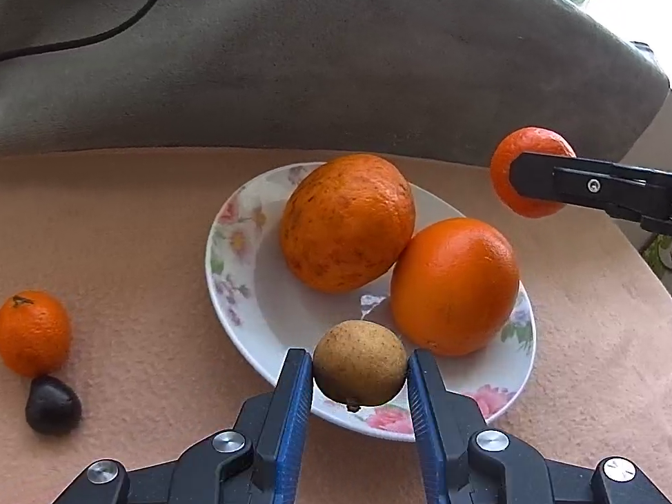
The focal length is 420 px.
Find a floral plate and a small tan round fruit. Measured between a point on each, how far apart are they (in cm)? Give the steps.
Floral plate: at (236, 291), depth ≈ 18.2 cm
Small tan round fruit: at (359, 363), depth ≈ 11.3 cm
Gap across the image ≈ 5.6 cm
Depth gap = 18.2 - 11.3 = 6.9 cm
Distance = √(gap across the image² + depth gap²) = √(5.6² + 6.9²) = 8.9 cm
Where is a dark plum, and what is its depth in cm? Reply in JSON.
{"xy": [52, 404], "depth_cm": 12.2}
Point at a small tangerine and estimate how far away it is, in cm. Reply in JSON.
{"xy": [32, 333], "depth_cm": 12.4}
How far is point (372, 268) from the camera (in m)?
0.19
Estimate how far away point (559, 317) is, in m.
0.29
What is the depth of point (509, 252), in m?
0.21
